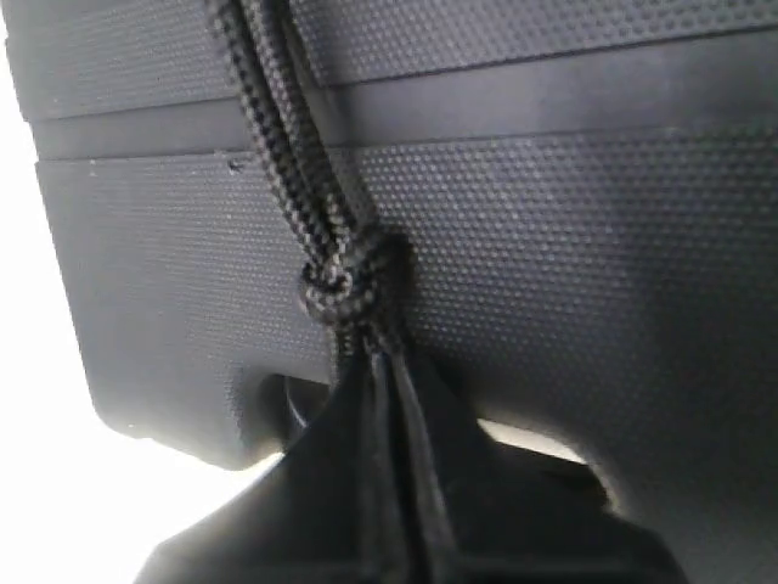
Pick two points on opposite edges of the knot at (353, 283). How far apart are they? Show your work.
Actual size ≈ 1.4 cm
Edges: (335, 253), (372, 314)
Size in the image = √((372 - 335)² + (314 - 253)²) = 71 px
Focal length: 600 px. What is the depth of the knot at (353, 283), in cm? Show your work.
Depth = focal length · actual size / size in the image = 600 · 1.4 / 71 = 11.8 cm
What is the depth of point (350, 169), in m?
0.114
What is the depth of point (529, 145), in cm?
9.3
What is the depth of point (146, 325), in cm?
16.4
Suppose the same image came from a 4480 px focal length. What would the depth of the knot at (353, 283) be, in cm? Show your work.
Depth = focal length · actual size / size in the image = 4480 · 1.4 / 71 = 88.3 cm
